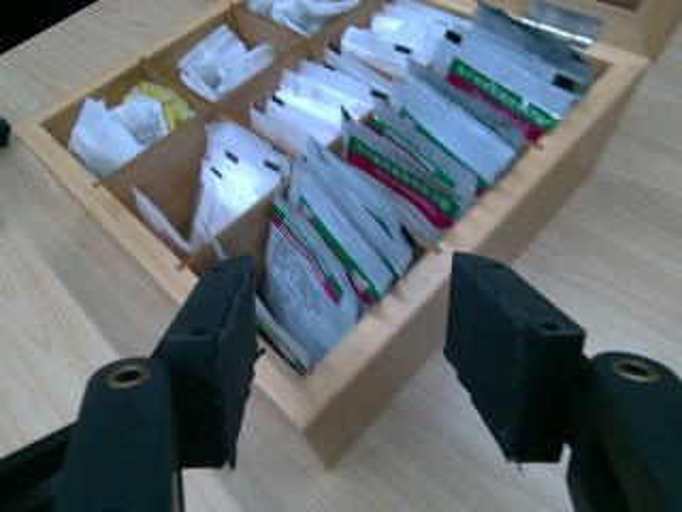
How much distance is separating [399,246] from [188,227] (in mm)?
151

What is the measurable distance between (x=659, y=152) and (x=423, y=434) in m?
0.23

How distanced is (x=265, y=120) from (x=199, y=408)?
179mm

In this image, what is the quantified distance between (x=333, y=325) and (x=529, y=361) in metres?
0.10

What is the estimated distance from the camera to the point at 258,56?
271mm

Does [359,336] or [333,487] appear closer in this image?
[359,336]

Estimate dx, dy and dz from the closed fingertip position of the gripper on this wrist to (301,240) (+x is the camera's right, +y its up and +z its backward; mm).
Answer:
(-18, 13, -74)

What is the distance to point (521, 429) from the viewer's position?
7.7cm

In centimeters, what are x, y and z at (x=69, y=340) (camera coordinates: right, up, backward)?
(-15.1, -4.7, -24.8)

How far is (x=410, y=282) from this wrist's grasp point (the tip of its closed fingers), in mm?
59

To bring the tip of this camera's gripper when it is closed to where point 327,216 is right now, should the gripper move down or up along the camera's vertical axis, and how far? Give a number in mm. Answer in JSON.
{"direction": "up", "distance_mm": 21}

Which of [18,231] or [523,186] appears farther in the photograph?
[18,231]

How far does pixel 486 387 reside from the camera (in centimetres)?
8.7

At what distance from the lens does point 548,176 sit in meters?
0.20

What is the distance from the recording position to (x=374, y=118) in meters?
0.22

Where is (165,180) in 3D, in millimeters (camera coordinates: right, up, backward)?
(-91, 39, -234)

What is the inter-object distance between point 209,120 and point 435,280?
0.14m

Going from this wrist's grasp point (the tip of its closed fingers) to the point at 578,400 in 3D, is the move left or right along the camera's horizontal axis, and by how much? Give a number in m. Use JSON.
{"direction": "right", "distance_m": 0.034}

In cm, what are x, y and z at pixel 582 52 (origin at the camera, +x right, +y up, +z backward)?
(11.7, 9.9, -23.1)

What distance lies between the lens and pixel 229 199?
0.22 metres

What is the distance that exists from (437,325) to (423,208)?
0.170 ft

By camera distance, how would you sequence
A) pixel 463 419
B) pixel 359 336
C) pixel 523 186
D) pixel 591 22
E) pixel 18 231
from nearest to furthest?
pixel 359 336 → pixel 523 186 → pixel 463 419 → pixel 591 22 → pixel 18 231

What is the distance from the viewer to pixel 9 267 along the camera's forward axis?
28.0cm

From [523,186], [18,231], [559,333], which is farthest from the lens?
[18,231]

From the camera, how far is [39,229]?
11.65 inches

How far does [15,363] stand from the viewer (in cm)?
24.2

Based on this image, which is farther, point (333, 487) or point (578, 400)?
point (333, 487)
